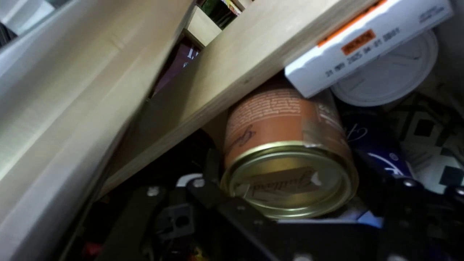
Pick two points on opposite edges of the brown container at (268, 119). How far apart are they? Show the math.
Physical size ≈ 6.9 cm
Opposite edges: (224, 170), (344, 131)
Apparent size = sqrt((344 - 224)^2 + (170 - 131)^2) = 126 px
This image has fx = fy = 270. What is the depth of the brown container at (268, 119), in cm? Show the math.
Distance = focal length * physical size / apparent size = 270 * 6.9 / 126 = 14.8 cm
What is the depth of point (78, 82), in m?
0.12
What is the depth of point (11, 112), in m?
0.09
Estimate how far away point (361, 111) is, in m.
0.20
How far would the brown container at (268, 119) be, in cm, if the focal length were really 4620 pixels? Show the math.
Distance = focal length * physical size / apparent size = 4620 * 6.9 / 126 = 253.0 cm
